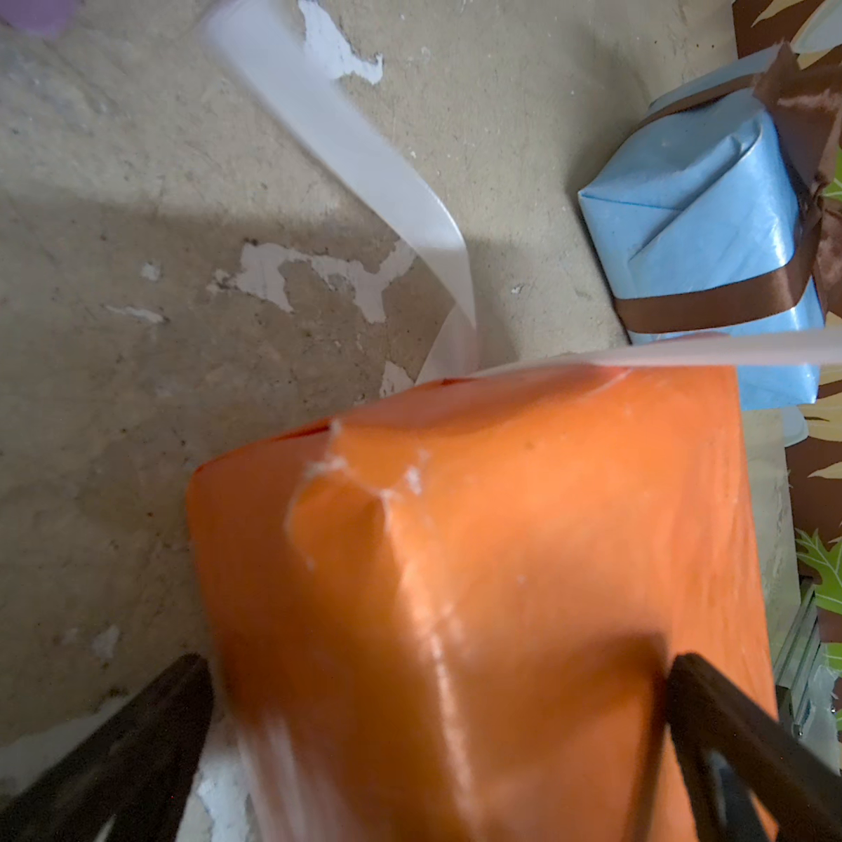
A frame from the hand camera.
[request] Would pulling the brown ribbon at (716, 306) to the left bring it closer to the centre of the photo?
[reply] yes
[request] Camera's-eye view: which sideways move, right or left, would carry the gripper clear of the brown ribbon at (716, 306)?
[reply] left
